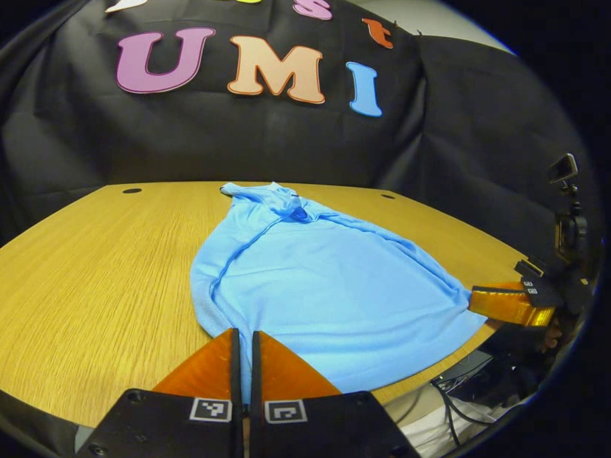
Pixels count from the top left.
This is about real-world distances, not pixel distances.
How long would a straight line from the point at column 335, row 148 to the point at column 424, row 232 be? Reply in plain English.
The estimated distance from the point at column 424, row 232 to the point at column 335, row 148 is 47.6 cm.

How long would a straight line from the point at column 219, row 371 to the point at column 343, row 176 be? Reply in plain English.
The estimated distance from the point at column 343, row 176 to the point at column 219, row 371 is 83.2 cm.

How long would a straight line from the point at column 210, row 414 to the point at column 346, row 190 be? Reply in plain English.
The estimated distance from the point at column 346, row 190 to the point at column 210, row 414 is 79.0 cm.

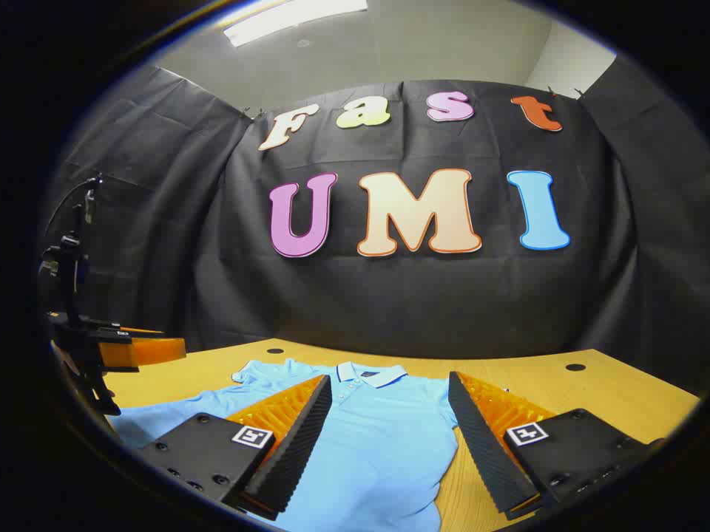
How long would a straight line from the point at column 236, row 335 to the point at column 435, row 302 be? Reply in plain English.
The estimated distance from the point at column 435, row 302 to the point at column 236, row 335 is 76.7 cm.

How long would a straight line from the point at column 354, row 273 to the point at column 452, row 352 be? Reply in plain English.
The estimated distance from the point at column 452, row 352 to the point at column 354, row 273 is 39.8 cm.

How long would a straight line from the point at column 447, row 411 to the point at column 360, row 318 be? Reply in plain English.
The estimated distance from the point at column 360, row 318 to the point at column 447, row 411 is 42.9 cm.

